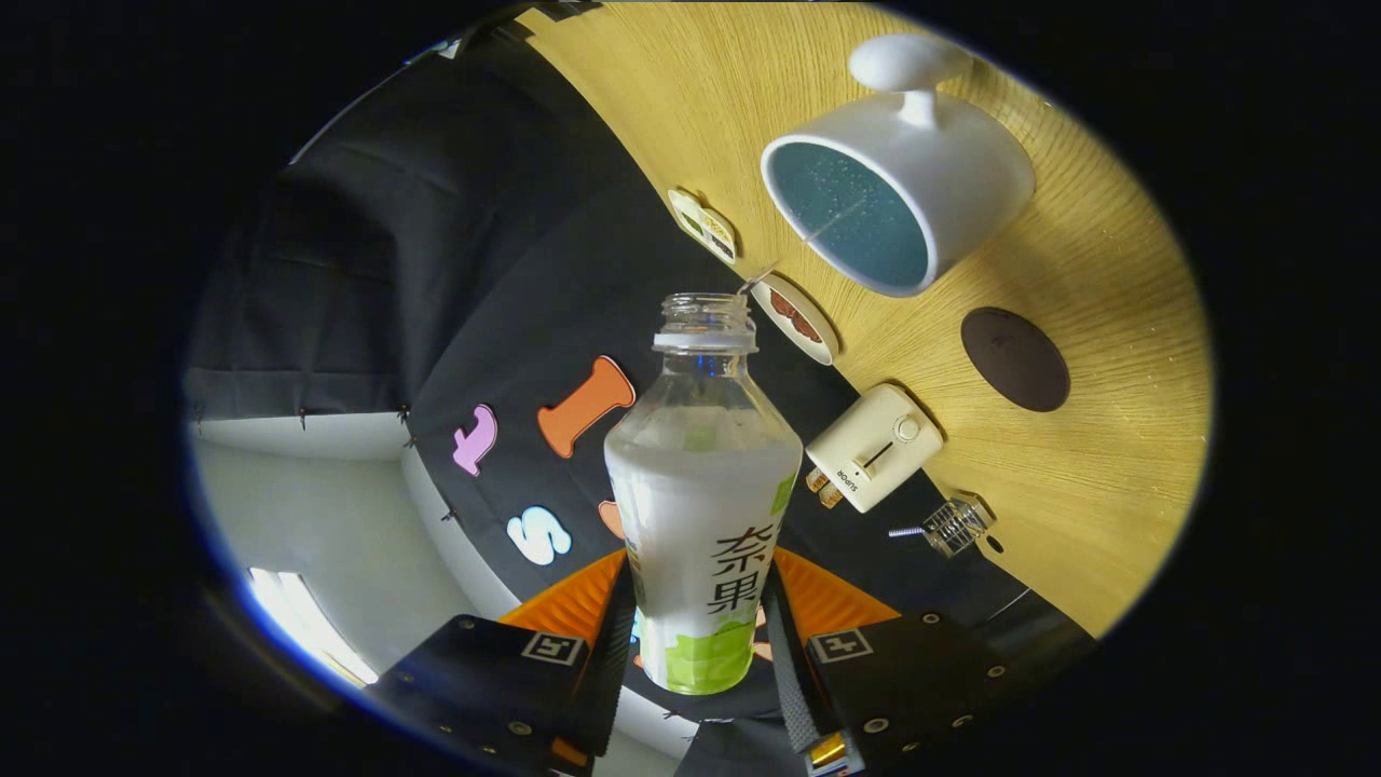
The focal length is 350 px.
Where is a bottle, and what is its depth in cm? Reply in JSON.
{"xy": [702, 507], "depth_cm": 8.7}
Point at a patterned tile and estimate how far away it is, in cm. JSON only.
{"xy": [705, 227], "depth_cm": 51.4}
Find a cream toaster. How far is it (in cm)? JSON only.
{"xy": [874, 449], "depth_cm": 39.3}
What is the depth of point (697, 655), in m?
0.109
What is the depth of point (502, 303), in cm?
100.6
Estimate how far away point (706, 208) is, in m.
0.463
